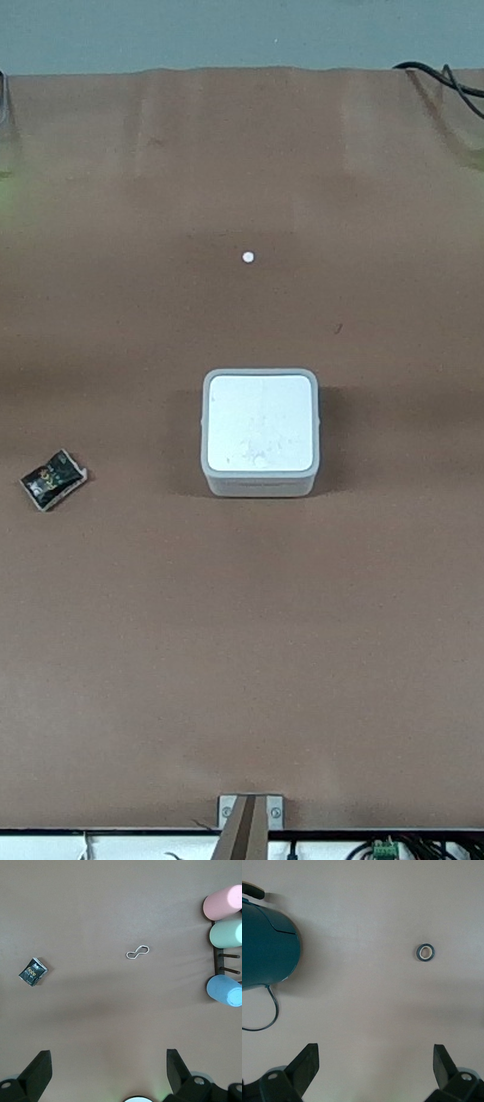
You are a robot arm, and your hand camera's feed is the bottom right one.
required gripper move to reach the dark teal round container seen at 255,950: left 26.3 cm, up 10.7 cm, forward 24.5 cm
